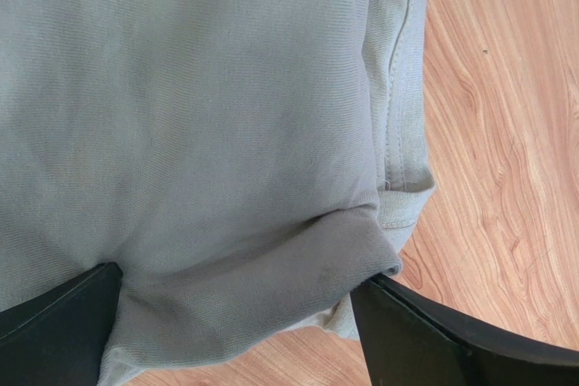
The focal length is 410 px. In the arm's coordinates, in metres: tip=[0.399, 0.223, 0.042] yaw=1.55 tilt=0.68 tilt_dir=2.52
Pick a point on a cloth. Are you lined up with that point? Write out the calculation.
Cloth: at (173, 137)
Where the gripper would land if lowered straight down: (232, 274)
Error right in the picture ~ -0.015 m
Error up in the picture ~ 0.049 m
Picture right, in the arm's axes = (cos(yaw), sin(yaw)) = (cos(1.55), sin(1.55)) = (0.021, 1.000)
Picture up, in the arm's axes = (-sin(yaw), cos(yaw)) = (-1.000, 0.021)
Move = error right * picture right + error up * picture up = -0.015 * (0.021, 1.000) + 0.049 * (-1.000, 0.021) = (-0.049, -0.014) m
New position = tip + move = (0.399, 0.223) + (-0.049, -0.014) = (0.350, 0.209) m
Length of the move = sqrt((-0.049)**2 + (-0.014)**2) = 0.051 m
Lined up (within 0.02 m)? 0.051 >= 0.02, so no
